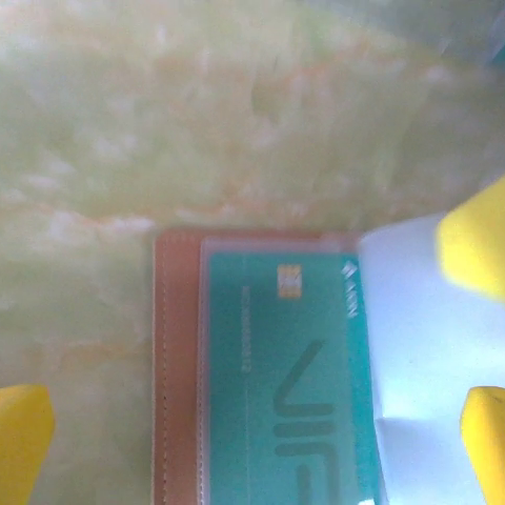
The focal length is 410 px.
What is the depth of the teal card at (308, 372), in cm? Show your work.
Actual span: about 5.8 cm
Opposite edges: (203, 372), (369, 372)
Span in pixels = 369 - 203 = 166 px
Depth = focal length * actual span / span in pixels = 410 * 5.8 / 166 = 14.3 cm
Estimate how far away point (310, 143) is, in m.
0.166
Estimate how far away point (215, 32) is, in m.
0.172
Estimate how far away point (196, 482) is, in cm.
12.7
